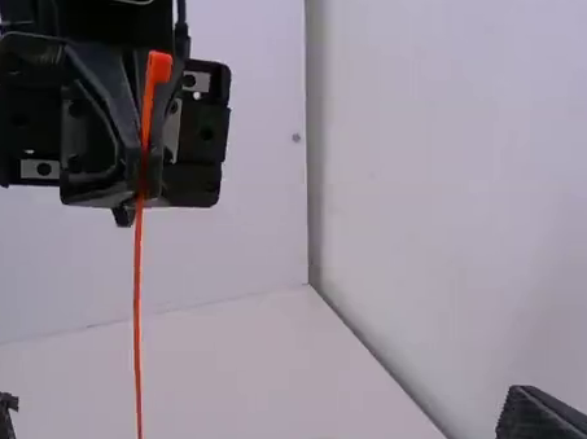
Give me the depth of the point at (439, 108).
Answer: 62.5cm.
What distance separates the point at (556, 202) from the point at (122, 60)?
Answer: 42.6cm.
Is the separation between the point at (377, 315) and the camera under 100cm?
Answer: Yes.
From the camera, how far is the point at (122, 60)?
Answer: 19.8cm.
